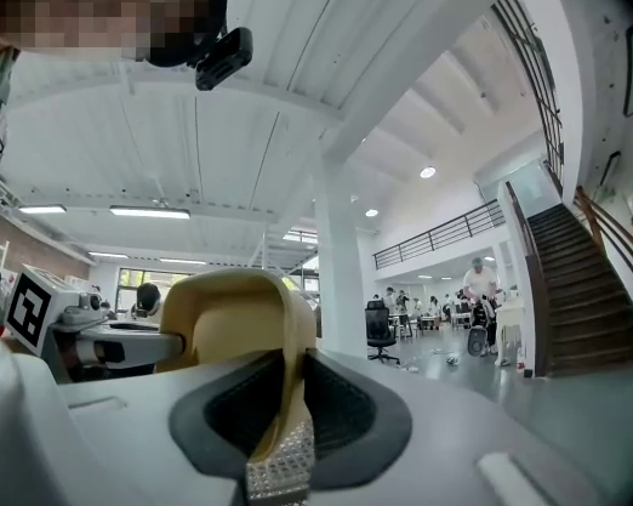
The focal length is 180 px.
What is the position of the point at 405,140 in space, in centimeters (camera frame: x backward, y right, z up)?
(-471.3, 262.1, 325.8)

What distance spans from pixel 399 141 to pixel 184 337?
6.17 m

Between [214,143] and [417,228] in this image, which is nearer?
[214,143]

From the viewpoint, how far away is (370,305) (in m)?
3.38

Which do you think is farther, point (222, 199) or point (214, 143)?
point (222, 199)

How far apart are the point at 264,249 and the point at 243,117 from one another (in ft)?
4.06

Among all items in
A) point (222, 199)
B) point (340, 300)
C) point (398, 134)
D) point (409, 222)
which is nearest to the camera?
point (340, 300)

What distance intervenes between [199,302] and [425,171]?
652.5 centimetres

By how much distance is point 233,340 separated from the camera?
0.15m

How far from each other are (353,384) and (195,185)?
9.160 ft

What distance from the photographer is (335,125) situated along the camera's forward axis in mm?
1401

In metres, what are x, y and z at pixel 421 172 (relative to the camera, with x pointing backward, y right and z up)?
(-5.246, 3.312, 2.513)

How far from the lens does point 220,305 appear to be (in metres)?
0.16

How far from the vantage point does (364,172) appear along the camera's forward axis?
5759 mm

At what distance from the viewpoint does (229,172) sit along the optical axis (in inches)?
79.64

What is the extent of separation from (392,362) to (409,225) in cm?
503.5

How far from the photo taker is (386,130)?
14.605 feet

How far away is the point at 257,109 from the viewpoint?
1.34m

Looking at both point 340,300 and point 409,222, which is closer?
point 340,300

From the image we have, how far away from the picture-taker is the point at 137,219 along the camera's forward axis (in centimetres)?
260.6

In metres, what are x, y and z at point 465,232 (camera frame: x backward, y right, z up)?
(-4.519, 4.187, 0.617)

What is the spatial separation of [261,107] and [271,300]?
181.6 centimetres

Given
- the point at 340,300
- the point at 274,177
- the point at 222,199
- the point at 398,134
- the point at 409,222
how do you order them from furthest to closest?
the point at 409,222 > the point at 398,134 > the point at 222,199 > the point at 274,177 > the point at 340,300
